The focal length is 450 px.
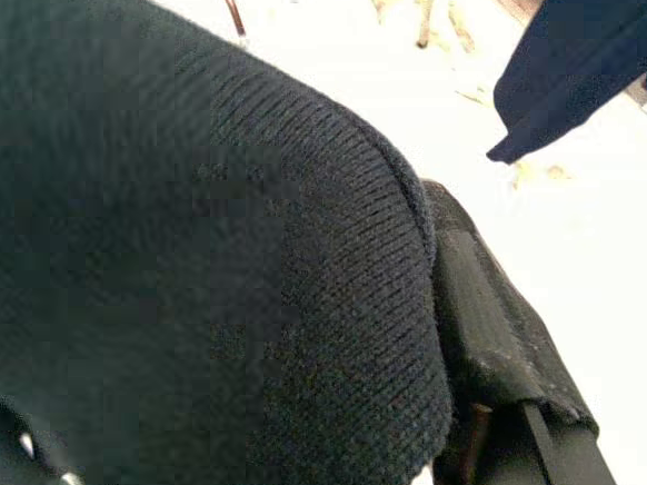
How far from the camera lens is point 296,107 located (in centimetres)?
5.9

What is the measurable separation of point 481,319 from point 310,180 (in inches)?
1.18

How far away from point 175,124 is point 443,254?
0.140ft

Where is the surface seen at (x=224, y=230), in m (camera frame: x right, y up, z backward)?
(-0.013, 0.002, -0.059)

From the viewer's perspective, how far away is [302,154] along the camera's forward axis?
0.060 metres

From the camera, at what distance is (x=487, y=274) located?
2.61 inches

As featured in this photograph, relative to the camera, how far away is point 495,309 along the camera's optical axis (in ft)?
0.204

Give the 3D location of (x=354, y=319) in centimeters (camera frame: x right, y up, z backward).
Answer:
(0.4, -1.0, -5.6)

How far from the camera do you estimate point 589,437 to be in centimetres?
5.8

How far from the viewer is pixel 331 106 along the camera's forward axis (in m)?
0.063

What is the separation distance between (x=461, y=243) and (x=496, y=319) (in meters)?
0.013

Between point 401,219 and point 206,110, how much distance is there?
0.097 ft

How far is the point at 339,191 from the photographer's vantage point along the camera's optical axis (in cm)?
6.0

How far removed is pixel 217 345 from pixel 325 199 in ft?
0.078

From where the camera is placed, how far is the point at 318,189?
6.1cm

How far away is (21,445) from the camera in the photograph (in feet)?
0.367

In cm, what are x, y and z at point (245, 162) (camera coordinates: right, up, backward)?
(-1.0, 1.1, -5.9)
